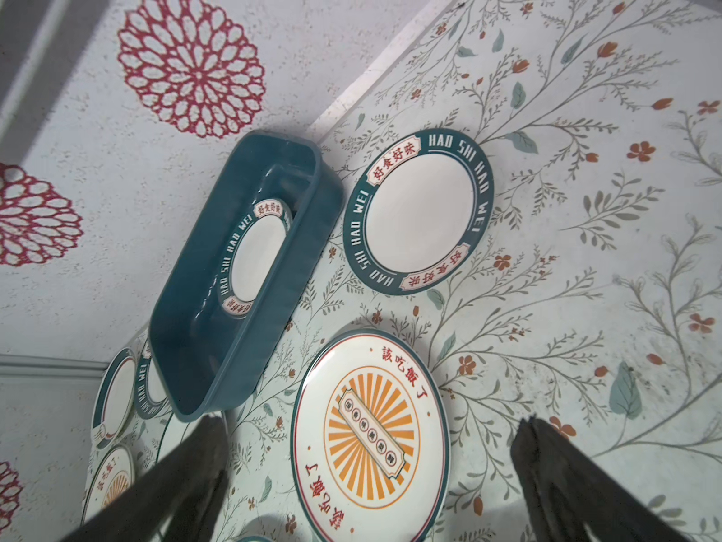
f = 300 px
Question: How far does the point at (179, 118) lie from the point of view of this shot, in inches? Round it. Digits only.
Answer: 18

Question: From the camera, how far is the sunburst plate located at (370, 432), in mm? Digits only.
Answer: 291

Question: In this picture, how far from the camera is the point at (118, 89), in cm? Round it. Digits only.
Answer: 41

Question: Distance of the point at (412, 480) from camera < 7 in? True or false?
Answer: False.

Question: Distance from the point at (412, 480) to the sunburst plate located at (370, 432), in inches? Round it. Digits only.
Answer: 2

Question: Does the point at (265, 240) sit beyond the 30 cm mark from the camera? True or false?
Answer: True.

